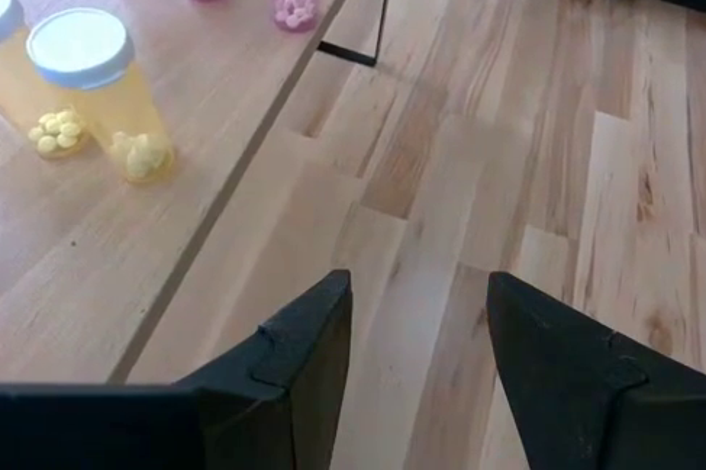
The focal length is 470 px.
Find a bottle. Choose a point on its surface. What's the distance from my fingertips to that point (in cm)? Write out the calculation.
Where the fingertips would meet: at (429, 295), depth ≈ 11.0 cm
Bottle: at (81, 47), depth ≈ 13.2 cm
Forward = object depth − fingertip depth = 13.2 − 11.0 = 2.2 cm
Right of the fingertips ≈ -9.6 cm
Down from the fingertips ≈ -6.6 cm
Straight-line distance = √(forward² + right² + down²) = √(2.2² + (-9.6)² + (-6.6)²) = 11.9 cm
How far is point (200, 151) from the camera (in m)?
0.189
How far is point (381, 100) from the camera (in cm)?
40.8
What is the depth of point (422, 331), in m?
0.315
